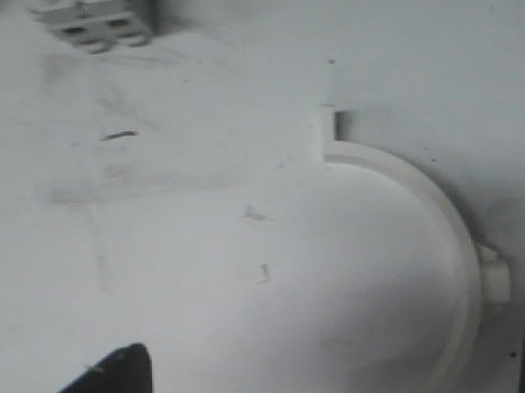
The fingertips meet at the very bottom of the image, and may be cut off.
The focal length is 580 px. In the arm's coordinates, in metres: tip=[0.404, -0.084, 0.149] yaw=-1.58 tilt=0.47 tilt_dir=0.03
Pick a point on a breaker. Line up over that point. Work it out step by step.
Breaker: at (92, 2)
Spot straight below the gripper: (349, 338)
Error right in the picture ≈ -0.091 m
Error up in the picture ≈ 0.127 m
Picture right, in the arm's axes = (cos(yaw), sin(yaw)) = (cos(-1.58), sin(-1.58)) = (-0.009, -1.000)
Picture up, in the arm's axes = (-sin(yaw), cos(yaw)) = (1.000, -0.009)
Move = error right × picture right + error up × picture up = -0.091 × (-0.009, -1.000) + 0.127 × (1.000, -0.009) = (0.128, 0.090) m
Target = tip + move = (0.404, -0.084) + (0.128, 0.090) = (0.532, 0.006) m
Length of the move = √(0.128² + 0.090²) = 0.156 m
Lined up before moving (within 0.02 m)? 0.156 ≥ 0.02, so no
